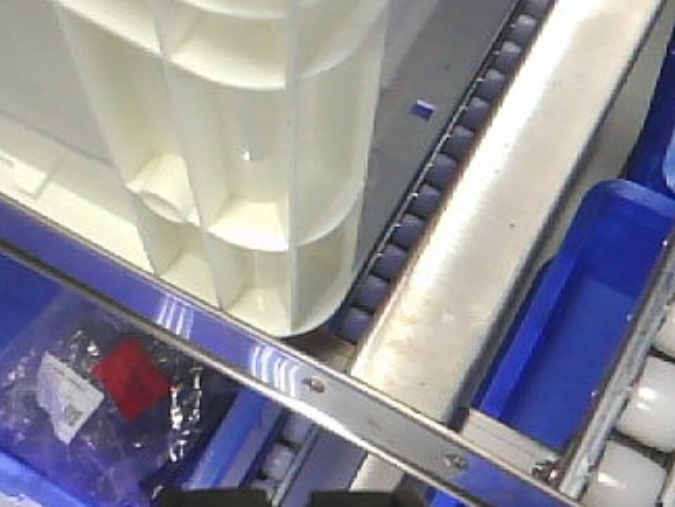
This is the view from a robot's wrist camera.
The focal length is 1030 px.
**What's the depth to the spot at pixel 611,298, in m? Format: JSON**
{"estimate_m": 0.888}

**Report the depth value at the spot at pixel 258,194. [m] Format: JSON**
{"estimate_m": 0.277}

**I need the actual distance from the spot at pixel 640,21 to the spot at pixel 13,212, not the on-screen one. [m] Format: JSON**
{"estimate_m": 0.246}

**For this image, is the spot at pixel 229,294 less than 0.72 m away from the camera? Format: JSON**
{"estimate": true}

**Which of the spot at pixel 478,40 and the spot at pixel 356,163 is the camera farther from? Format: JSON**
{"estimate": "spot at pixel 478,40"}

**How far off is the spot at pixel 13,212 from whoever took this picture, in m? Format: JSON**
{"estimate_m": 0.364}

